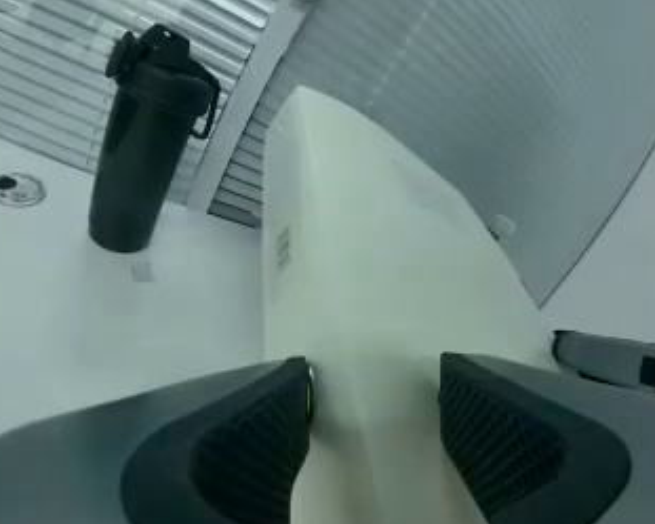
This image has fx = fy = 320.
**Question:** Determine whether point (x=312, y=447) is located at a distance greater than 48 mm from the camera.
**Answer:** yep

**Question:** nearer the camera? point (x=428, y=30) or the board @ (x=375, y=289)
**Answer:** board @ (x=375, y=289)

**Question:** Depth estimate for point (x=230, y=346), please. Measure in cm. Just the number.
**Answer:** 29.1

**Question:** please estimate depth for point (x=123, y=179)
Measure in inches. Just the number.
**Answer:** 10.8

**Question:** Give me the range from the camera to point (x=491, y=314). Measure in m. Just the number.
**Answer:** 0.148

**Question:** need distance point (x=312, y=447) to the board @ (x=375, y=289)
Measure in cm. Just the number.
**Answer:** 6.0

